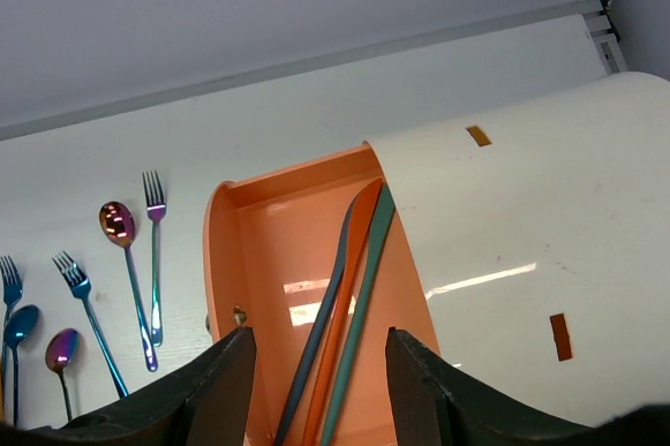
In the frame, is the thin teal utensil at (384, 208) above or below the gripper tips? above
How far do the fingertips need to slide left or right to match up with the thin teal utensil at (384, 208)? right: 43 mm
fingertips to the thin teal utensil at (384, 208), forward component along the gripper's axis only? 150 mm
